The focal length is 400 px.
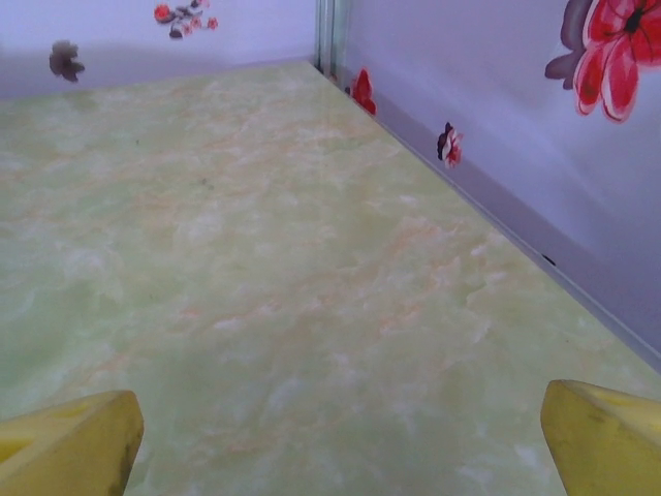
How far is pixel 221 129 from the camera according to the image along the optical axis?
0.39 metres

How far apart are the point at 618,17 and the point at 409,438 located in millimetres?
285

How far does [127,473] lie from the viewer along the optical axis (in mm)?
89

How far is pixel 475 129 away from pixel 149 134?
0.31 metres

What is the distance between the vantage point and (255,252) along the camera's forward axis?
0.27 m

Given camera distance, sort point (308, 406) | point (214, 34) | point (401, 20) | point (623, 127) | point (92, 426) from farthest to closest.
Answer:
point (214, 34)
point (401, 20)
point (623, 127)
point (308, 406)
point (92, 426)

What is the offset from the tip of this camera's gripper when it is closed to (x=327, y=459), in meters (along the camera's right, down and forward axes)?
(-0.004, 0.060, 0.090)

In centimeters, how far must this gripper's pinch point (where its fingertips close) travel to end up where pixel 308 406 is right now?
11.6

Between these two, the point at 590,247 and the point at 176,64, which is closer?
the point at 590,247

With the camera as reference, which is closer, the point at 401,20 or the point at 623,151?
the point at 623,151

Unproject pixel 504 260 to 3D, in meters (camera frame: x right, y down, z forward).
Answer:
(0.120, 0.009, 0.281)

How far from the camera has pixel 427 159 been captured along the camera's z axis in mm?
462

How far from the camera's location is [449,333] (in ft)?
0.77

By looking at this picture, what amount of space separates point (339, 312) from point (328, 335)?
0.02m

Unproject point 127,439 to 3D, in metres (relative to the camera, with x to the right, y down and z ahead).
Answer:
(-0.046, 0.043, 0.089)

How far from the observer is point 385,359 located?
0.727 ft

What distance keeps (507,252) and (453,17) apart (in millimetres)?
231

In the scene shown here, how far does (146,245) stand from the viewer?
0.27m

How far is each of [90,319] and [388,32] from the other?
420mm

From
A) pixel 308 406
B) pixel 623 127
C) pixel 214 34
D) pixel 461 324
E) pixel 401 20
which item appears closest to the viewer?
pixel 308 406

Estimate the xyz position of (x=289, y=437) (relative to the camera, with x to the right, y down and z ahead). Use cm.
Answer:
(-2.1, 8.9, 18.9)

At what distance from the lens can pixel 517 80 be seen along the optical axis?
12.94 inches

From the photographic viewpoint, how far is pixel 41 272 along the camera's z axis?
25.2 centimetres

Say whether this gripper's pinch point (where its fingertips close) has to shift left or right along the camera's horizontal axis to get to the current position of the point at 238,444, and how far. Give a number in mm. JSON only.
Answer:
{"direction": "left", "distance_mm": 46}

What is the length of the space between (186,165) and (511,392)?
29.5 centimetres

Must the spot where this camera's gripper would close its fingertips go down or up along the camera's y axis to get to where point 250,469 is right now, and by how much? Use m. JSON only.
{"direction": "down", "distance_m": 0.062}

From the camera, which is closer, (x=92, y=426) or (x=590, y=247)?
(x=92, y=426)
